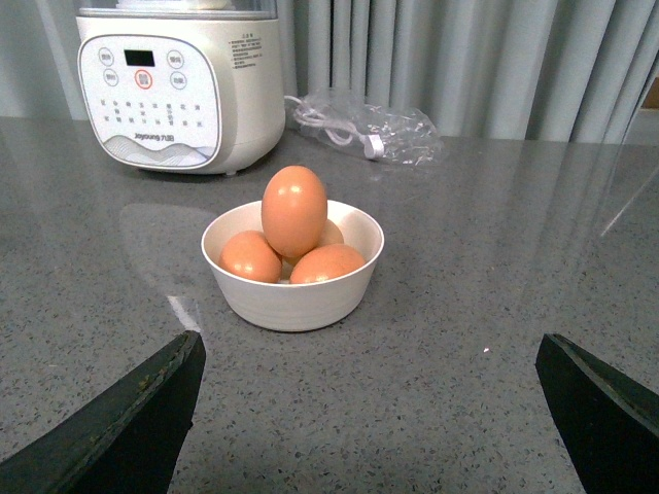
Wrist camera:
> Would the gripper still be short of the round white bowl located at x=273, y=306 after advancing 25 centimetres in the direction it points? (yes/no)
no
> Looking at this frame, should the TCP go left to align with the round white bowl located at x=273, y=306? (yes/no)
yes
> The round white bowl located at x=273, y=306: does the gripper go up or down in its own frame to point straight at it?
down
